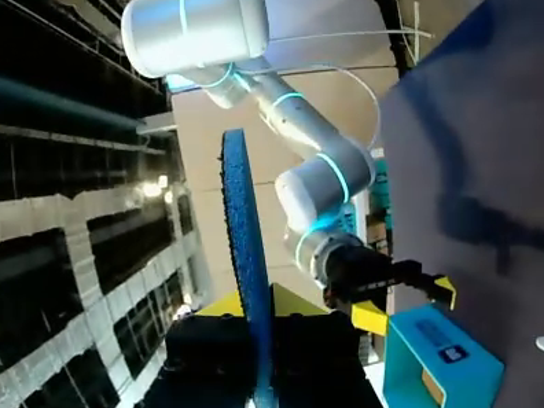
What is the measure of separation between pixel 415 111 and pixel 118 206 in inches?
227.43

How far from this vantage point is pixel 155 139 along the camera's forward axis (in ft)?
21.67

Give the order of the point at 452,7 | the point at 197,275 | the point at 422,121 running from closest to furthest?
the point at 422,121 < the point at 452,7 < the point at 197,275

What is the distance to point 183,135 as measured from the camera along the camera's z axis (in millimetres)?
2140

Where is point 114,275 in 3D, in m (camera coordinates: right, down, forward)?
(-2.975, 1.436, 4.872)

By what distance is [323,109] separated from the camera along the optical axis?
2105 millimetres

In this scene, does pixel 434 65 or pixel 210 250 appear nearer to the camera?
pixel 434 65

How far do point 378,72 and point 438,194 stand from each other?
68.42 inches

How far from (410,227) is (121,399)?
582.1 cm

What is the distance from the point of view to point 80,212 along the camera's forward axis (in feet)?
13.66

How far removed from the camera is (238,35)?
0.29 meters

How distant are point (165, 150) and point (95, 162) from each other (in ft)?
7.81

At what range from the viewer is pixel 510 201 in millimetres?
368

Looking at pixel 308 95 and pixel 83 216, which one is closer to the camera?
pixel 308 95

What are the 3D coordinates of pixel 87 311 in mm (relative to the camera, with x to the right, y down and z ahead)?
(-2965, 1835, 3817)

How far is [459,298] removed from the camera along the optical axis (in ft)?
1.82

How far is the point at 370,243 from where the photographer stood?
5.929 feet

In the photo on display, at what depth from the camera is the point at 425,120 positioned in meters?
0.64

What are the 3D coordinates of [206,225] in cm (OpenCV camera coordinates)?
(-55.1, 19.2, 242.3)

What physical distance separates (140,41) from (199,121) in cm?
192.8

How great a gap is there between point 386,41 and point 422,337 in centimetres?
219.3

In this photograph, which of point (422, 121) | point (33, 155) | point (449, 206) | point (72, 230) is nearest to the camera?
point (449, 206)

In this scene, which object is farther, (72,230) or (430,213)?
(72,230)
